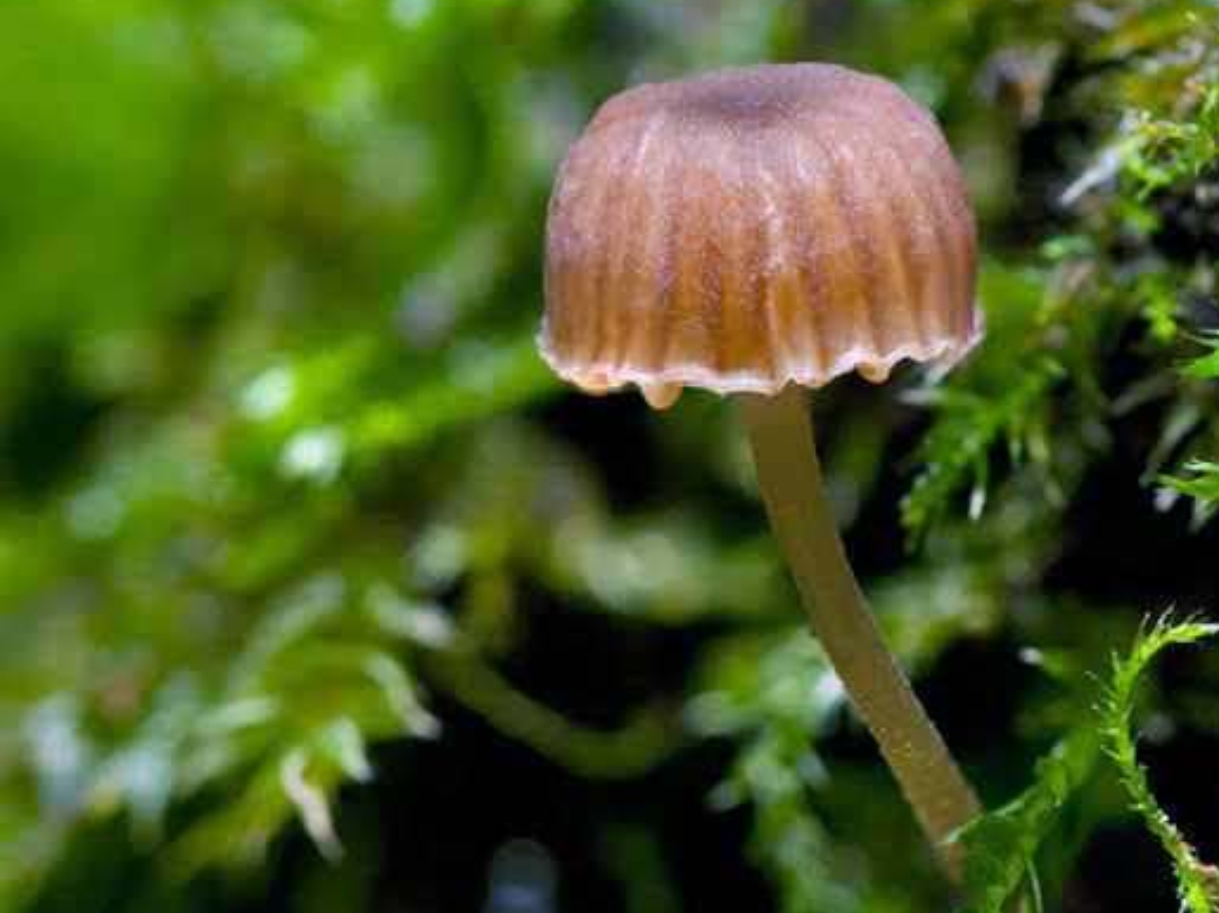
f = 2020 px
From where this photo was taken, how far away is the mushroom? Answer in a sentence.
The depth is 3.4 cm.

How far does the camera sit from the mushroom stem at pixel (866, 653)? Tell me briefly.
About 3.9 cm from the camera.

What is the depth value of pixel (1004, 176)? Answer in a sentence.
The depth is 4.9 cm.

